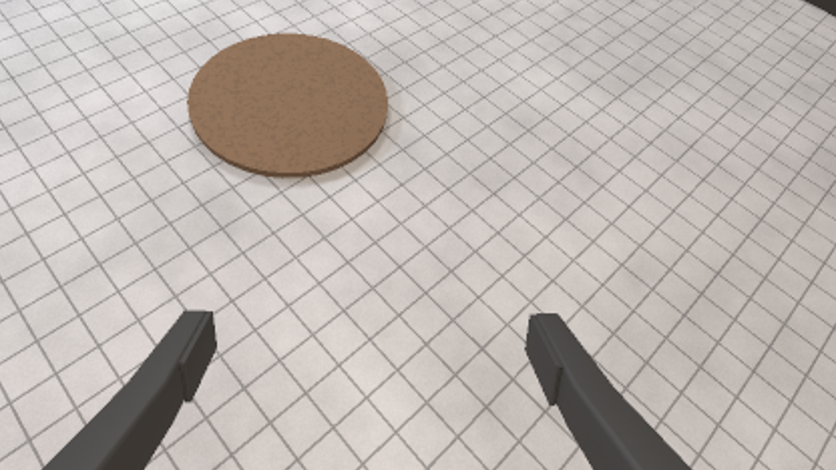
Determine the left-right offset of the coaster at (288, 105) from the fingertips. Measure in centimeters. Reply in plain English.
Centering the tool tip on the coaster at (288, 105) calls for a sideways translation of 4.3 cm left.
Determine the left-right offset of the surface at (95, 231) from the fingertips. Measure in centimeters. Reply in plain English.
Centering the tool tip on the surface at (95, 231) calls for a sideways translation of 11.7 cm left.
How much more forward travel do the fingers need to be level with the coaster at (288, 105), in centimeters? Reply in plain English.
The forward distance from the fingertips along the tool axis to the coaster at (288, 105) is 17.2 cm.
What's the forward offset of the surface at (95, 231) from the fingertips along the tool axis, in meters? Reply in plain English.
The forward offset of the surface at (95, 231) from the gripper's fingertips along the gripper's axis is 0.106 m.
